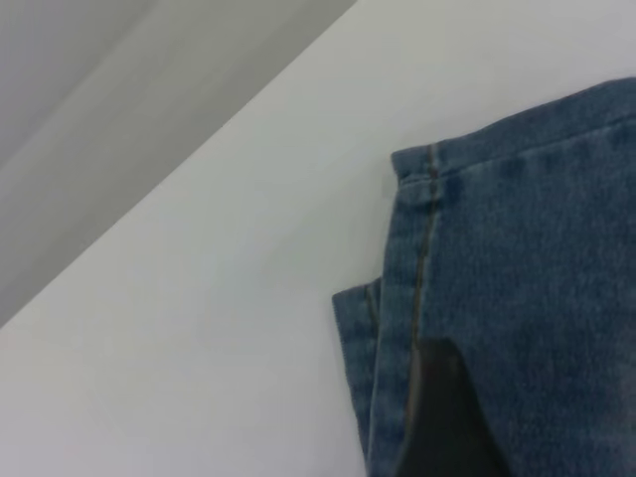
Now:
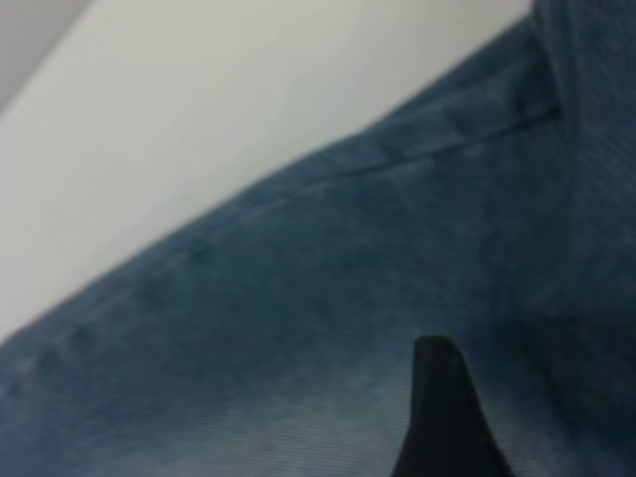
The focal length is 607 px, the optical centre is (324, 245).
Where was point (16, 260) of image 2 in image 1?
[483, 65]
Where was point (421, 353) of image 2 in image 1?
on the gripper
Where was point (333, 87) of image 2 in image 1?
out of view
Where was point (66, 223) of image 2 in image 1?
[550, 32]
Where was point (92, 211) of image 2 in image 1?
[586, 23]
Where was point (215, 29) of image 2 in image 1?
out of view
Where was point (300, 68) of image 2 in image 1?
out of view
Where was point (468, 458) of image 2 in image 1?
on the gripper
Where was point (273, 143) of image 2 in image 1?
out of view
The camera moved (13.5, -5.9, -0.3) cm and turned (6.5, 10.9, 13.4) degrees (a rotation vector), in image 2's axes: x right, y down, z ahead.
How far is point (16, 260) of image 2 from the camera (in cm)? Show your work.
In image 1: (483, 65)
Lens distortion: small
Without the rotation = (483, 65) rotated by (-6.5, -10.9, -13.4) degrees = (327, 124)
Parallax in x = 327 − 16 = 311 px
Pixels from centre = 327 − 324 = 3 px
Depth = (focal length × move right − pixels from centre × move ahead) / parallax = (607 × 13.5 − 3 × (-0.3)) / 311 = (8194.5 − (-0.9)) / 311 = 8195.4 / 311 = 26.4 cm
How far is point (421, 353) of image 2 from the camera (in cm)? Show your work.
In image 1: it moves with the camera, so can't triangulate
Depth by eye ≈ 11.8 cm
